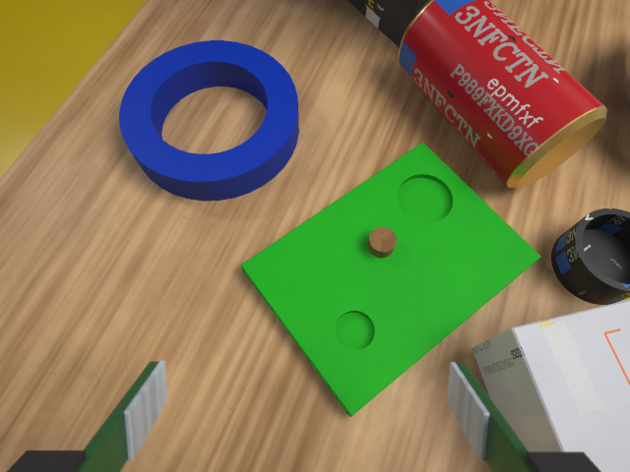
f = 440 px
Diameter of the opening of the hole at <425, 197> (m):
0.034
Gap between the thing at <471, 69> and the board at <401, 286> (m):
0.016
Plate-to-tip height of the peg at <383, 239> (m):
0.010
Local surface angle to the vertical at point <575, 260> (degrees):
1
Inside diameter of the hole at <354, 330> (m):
0.022
